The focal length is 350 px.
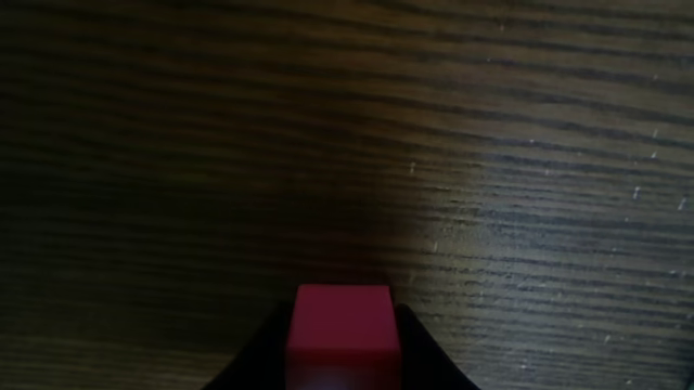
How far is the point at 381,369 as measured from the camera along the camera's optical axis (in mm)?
64

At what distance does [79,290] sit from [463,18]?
0.426ft

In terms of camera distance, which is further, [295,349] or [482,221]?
[482,221]

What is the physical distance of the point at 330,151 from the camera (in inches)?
3.63

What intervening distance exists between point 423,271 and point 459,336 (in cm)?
2.4

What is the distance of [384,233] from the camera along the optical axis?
9.7 cm

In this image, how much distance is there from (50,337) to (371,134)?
0.12 metres

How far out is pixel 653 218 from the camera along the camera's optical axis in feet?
0.31

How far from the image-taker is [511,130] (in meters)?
0.09

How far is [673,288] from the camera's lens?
3.92 inches

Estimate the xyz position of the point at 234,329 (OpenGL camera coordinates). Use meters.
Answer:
(-0.031, -0.040, -0.105)

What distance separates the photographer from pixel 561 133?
3.53 inches

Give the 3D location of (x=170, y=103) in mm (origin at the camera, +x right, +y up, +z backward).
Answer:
(-43, 24, -90)

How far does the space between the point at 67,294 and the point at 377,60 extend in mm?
111

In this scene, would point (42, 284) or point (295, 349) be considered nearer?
point (295, 349)

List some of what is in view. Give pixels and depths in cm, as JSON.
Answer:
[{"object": "red cube", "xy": [342, 326], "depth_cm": 7.8}]

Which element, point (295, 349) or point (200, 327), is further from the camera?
point (200, 327)

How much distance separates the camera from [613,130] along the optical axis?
8.9 centimetres
